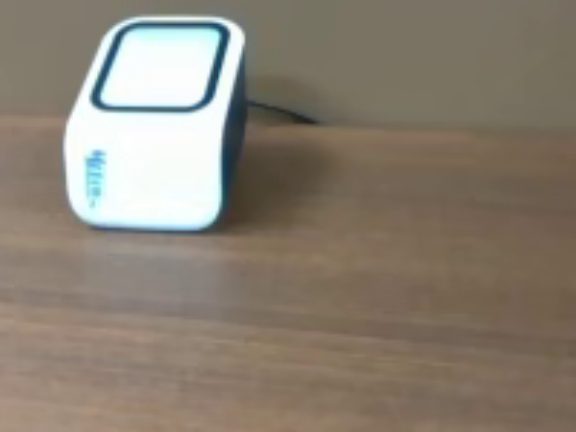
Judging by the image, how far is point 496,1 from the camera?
584 mm

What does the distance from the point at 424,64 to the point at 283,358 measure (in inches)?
10.57

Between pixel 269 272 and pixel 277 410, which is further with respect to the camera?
pixel 269 272

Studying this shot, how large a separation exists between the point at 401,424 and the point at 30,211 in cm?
27.8

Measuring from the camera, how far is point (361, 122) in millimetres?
644

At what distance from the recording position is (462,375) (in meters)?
0.41

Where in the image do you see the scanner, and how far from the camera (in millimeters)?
[159,125], 508 millimeters

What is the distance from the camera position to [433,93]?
2.045 feet

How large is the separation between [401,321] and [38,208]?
0.783 ft

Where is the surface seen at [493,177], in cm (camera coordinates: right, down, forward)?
(12.4, -2.4, 56.5)

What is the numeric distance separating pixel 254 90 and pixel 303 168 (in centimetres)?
8.7

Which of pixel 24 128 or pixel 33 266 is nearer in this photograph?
pixel 33 266

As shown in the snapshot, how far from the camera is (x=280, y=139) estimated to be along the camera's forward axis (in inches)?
24.59

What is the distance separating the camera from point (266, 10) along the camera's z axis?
61.5 centimetres

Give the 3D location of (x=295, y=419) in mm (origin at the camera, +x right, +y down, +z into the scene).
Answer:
(3, 82, 387)

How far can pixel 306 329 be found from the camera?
1.446ft

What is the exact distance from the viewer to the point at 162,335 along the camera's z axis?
0.44 meters

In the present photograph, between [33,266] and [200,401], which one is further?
[33,266]
